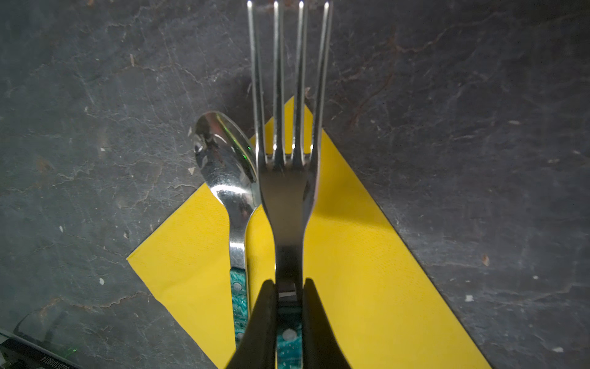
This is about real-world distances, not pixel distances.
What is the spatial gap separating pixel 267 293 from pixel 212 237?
0.273 feet

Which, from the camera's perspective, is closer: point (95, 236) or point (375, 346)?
point (375, 346)

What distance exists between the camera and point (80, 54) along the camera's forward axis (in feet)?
0.45

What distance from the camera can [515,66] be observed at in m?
0.09

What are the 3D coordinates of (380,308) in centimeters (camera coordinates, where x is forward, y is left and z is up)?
(13.4, -5.9, -8.1)

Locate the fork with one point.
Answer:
[287,197]

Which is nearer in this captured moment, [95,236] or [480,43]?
[480,43]

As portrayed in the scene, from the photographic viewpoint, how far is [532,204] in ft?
0.33

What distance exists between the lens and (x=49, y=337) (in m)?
0.27

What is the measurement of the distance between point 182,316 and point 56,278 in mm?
160

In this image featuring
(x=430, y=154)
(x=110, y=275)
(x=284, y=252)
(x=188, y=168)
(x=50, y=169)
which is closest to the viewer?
(x=284, y=252)

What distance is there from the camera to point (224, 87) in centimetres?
12.0

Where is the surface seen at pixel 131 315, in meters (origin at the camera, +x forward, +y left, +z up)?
(0.207, 0.158, -0.131)

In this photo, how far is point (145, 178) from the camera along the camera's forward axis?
154mm

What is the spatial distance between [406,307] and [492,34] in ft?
0.46

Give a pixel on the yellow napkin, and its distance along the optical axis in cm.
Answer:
[351, 255], 12.9 cm

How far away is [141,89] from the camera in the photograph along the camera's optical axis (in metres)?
0.13

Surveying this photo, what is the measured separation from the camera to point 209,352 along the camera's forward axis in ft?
0.62

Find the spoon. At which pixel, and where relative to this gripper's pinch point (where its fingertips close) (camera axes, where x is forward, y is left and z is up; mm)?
(230,178), offset (18, 31, 49)

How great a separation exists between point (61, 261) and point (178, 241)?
0.16 m
